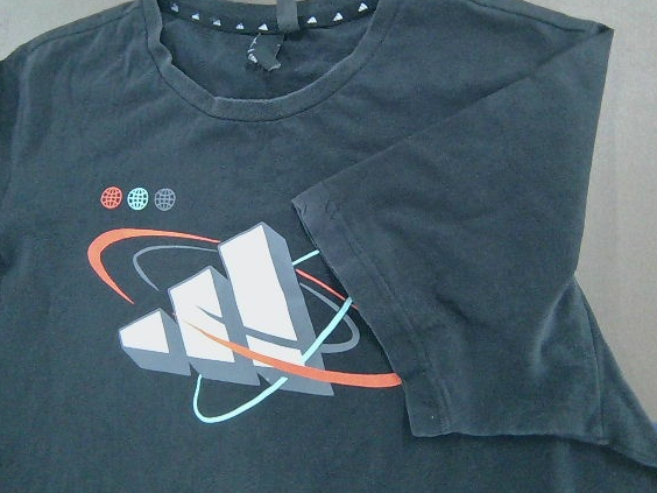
In the comparison between the point at (44, 421) and the point at (581, 166), the closer to the camera is the point at (581, 166).
The estimated depth of the point at (542, 435) from the camera is 0.325 meters.
The direct distance between the point at (44, 421) and the point at (542, 435) works out to 0.349 meters.
